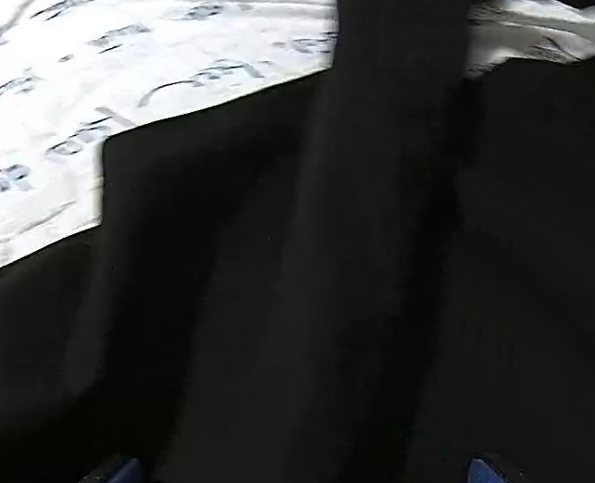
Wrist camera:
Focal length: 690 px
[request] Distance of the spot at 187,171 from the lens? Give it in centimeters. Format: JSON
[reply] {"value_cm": 20.7}
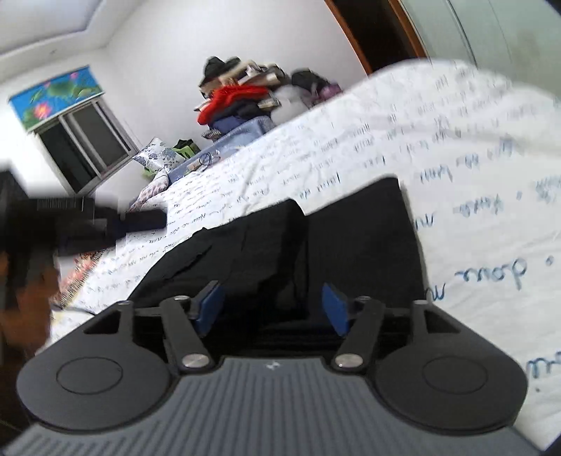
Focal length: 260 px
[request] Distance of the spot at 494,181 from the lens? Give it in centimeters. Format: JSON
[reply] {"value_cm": 16.6}
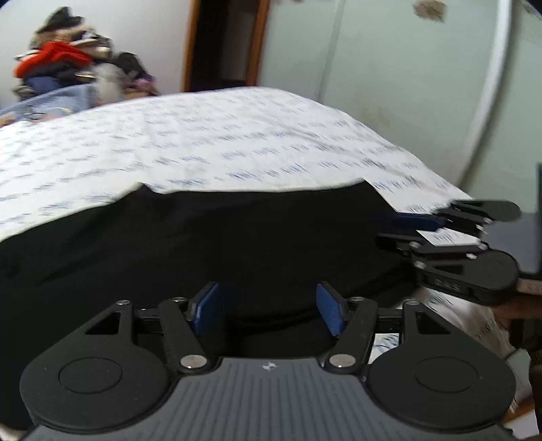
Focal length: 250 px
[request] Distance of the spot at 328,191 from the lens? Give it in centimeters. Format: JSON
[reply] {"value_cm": 31.6}
